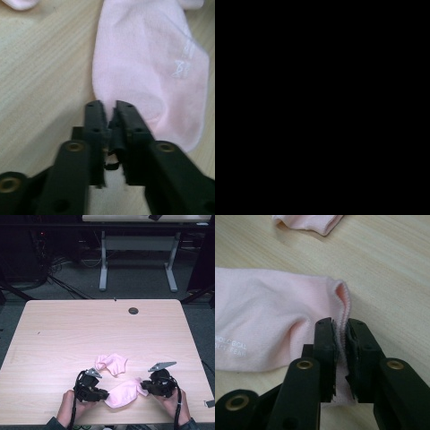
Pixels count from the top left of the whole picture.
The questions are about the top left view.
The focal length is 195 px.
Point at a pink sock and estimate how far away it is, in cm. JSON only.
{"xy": [151, 71], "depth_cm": 11.9}
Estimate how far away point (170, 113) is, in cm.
11.3
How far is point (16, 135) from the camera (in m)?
0.099
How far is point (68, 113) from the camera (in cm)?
11.2
